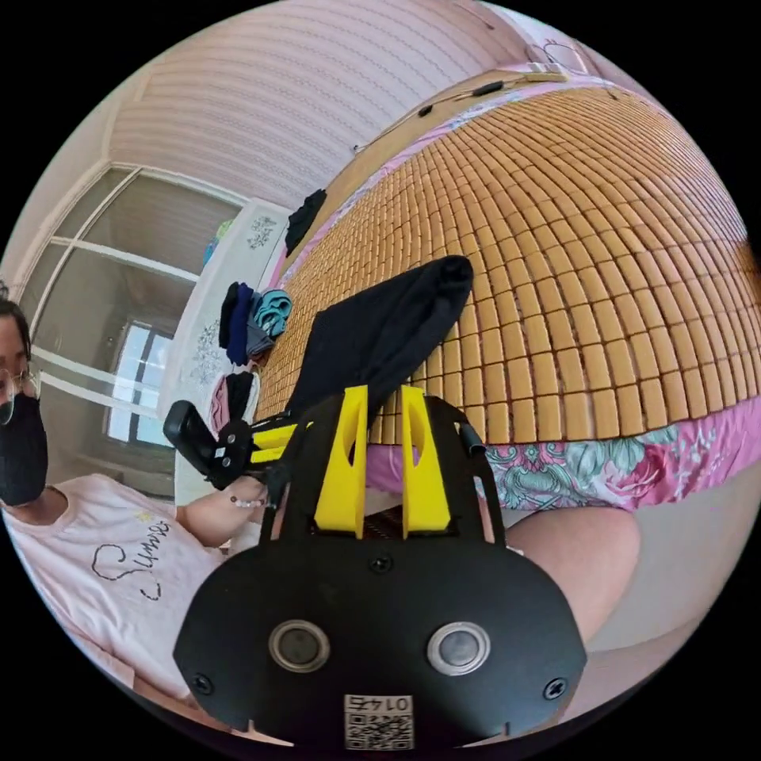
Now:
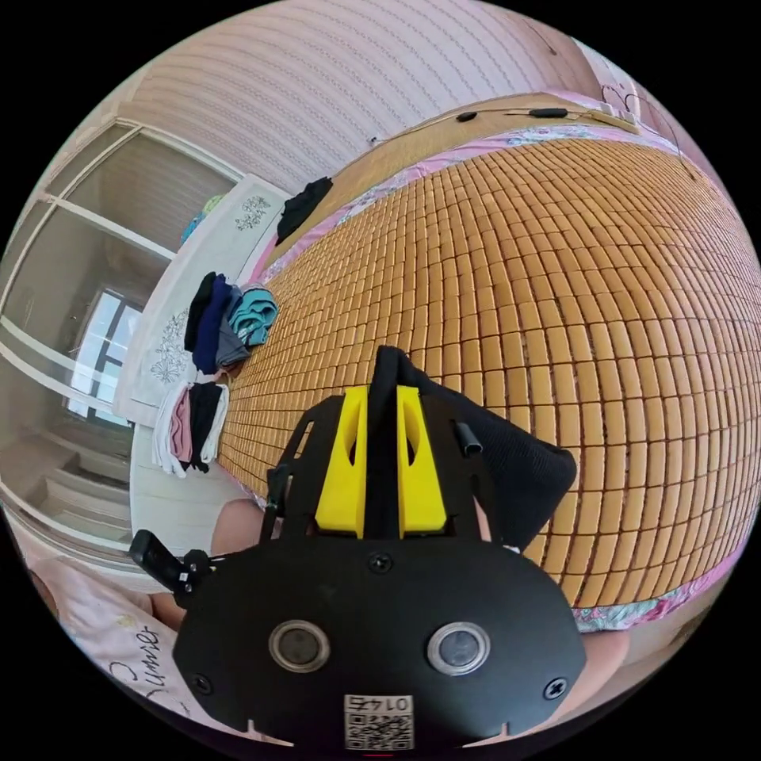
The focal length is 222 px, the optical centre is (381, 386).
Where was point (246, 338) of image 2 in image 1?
[270, 330]
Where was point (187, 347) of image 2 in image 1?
[222, 344]
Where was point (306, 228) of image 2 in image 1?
[309, 237]
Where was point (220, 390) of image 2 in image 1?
[252, 377]
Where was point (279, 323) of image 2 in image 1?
[294, 312]
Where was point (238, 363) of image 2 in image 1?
[264, 352]
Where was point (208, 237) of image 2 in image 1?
[226, 258]
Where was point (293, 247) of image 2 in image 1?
[300, 254]
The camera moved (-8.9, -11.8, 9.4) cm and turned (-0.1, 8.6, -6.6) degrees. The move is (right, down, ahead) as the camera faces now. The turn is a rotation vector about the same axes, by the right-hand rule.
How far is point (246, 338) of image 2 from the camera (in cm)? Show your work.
Match in image 1: (270, 330)
Lens distortion: too large to triangulate
Estimated depth ≈ 59.6 cm
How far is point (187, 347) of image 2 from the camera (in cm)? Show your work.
Match in image 1: (222, 344)
Lens distortion: too large to triangulate
Estimated depth ≈ 53.3 cm
